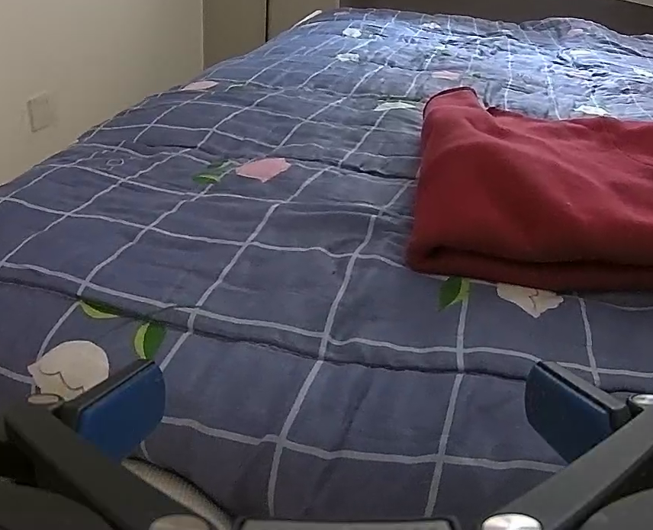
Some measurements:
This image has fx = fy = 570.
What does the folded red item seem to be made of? It seems to be made of soft fabric, perhaps fleece or sweatshirt material.
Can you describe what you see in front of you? I see a folded red cloth item lying on a bed with a dark blue, white-checked floral cover, beside a pale wall, with my gripper's two fingers at the bottom of the view.
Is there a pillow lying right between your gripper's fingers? No, there is no pillow between my gripper's fingers.
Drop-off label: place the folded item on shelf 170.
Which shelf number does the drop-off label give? Shelf 170.
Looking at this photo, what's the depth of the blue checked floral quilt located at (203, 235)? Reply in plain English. The depth is 35 cm.
